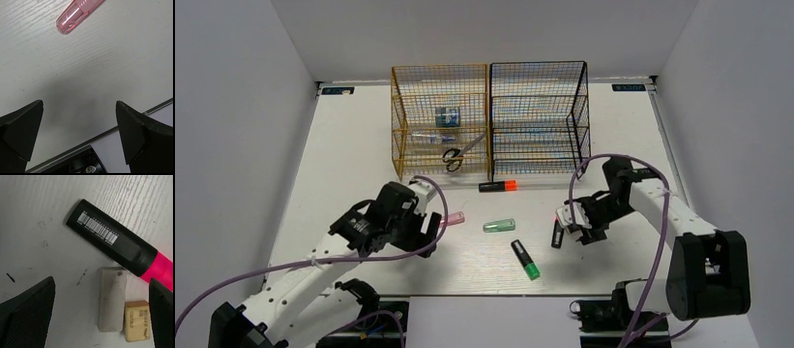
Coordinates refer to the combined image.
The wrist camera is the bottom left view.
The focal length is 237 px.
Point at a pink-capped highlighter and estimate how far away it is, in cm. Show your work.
Pixel: (119, 244)
Endpoints: (116, 261), (135, 234)
Span in pixels = √((135 − 116)² + (261 − 234)²) = 33 px
Actual span ≈ 2.6 cm
Depth = focal length × actual span ÷ span in pixels = 237 × 2.6 ÷ 33 = 18.7 cm
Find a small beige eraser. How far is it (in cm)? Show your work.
Pixel: (137, 319)
Endpoints: (136, 300), (138, 341)
Span in pixels = √((138 − 136)² + (341 − 300)²) = 41 px
Actual span ≈ 3.5 cm
Depth = focal length × actual span ÷ span in pixels = 237 × 3.5 ÷ 41 = 20.2 cm
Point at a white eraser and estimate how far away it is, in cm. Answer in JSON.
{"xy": [112, 298], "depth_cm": 19.6}
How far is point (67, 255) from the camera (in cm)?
19.0
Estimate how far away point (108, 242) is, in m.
0.181
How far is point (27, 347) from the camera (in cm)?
10.2
